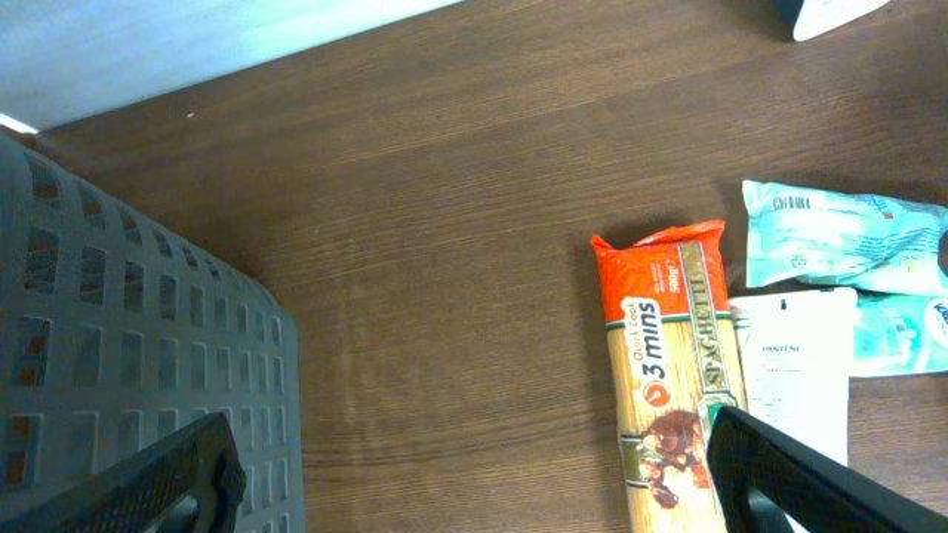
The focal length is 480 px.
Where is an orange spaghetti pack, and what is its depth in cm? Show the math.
Position in the image: (670, 326)
Edges: (615, 389), (741, 372)
Apparent span = sqrt((741 - 615)^2 + (389 - 372)^2) = 127 px
Real span ≈ 8.2 cm
Depth = focal length * real span / apparent span = 480 * 8.2 / 127 = 31.0 cm
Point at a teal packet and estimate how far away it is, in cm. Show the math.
Position in the image: (856, 242)
Edges: (842, 285), (847, 194)
Apparent span = sqrt((847 - 842)^2 + (285 - 194)^2) = 91 px
Real span ≈ 6.4 cm
Depth = focal length * real span / apparent span = 480 * 6.4 / 91 = 33.8 cm
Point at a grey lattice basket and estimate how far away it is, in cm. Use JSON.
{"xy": [150, 338], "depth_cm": 23.2}
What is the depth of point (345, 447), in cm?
38.3
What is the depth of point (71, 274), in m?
0.193
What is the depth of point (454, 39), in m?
0.466
